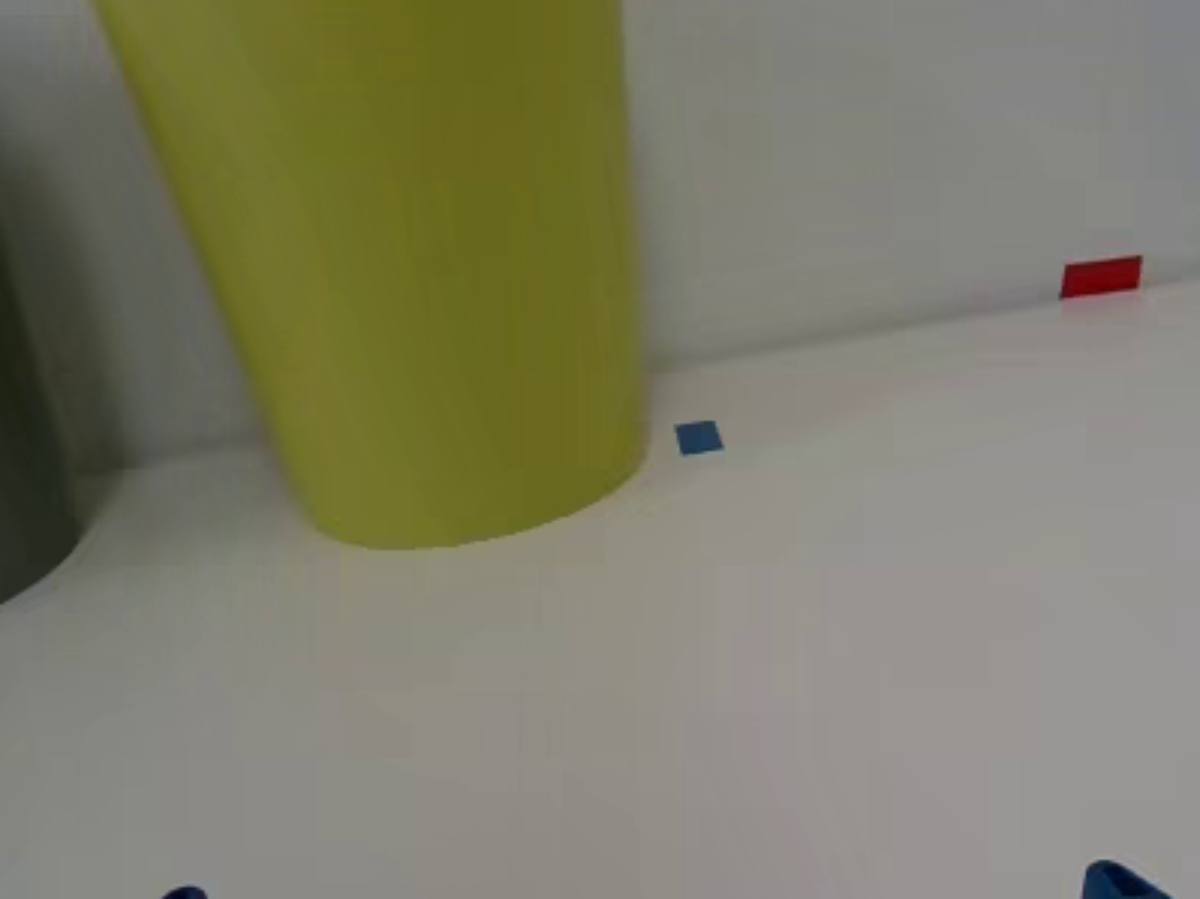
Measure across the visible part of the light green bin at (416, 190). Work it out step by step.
Real span: about 16.8 cm
Opposite edges: (200, 258), (629, 153)
Span in the image = sqrt((629 - 200)^2 + (258 - 153)^2) = 442 px
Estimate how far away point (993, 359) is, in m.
0.577
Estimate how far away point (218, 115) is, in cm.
39.2
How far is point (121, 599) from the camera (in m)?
0.471
